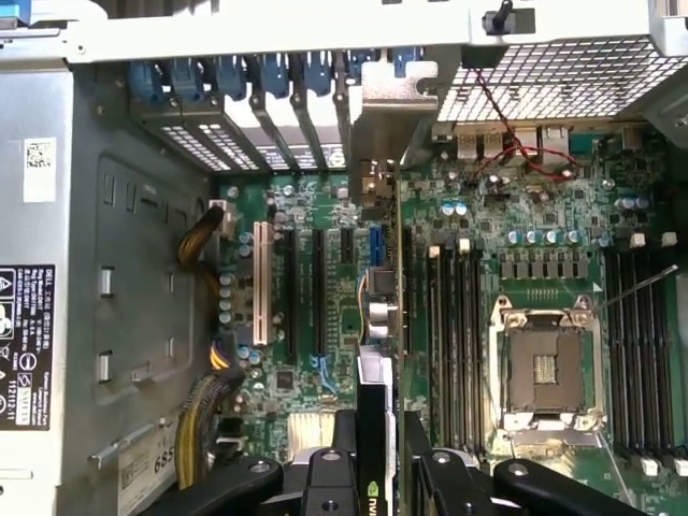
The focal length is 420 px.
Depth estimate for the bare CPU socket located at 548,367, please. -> about 0.292 meters
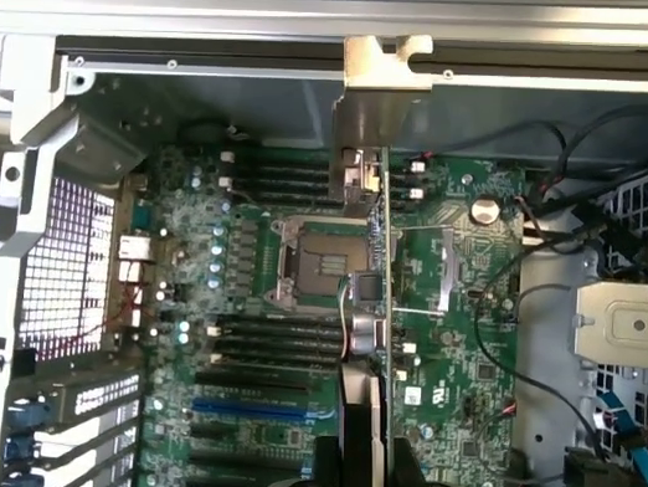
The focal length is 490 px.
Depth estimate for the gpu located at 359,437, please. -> about 0.125 meters
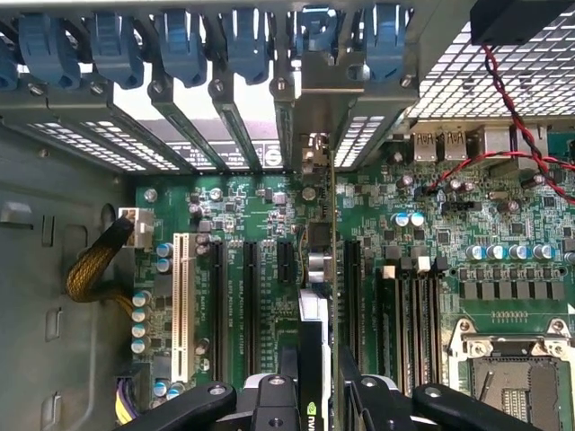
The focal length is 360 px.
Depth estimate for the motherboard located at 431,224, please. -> about 0.220 meters
